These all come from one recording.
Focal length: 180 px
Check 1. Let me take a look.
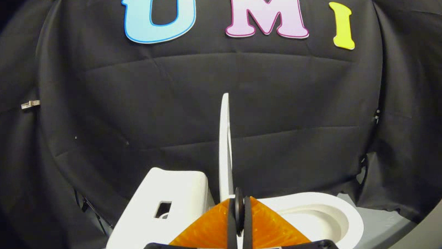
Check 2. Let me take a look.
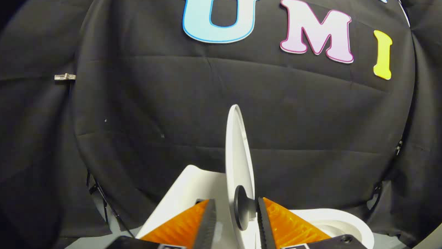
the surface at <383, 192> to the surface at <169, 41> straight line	62.7 in
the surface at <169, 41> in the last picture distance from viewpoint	24.6 in
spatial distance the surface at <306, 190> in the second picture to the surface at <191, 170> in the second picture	25.2 in
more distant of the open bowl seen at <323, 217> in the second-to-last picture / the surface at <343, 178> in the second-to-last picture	the surface at <343, 178> in the second-to-last picture
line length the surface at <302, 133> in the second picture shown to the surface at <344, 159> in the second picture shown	12.6 in
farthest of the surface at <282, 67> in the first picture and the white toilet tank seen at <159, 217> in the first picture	the surface at <282, 67> in the first picture
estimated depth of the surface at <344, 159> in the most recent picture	29.2 in
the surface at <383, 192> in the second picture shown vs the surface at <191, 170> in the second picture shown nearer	the surface at <191, 170> in the second picture shown
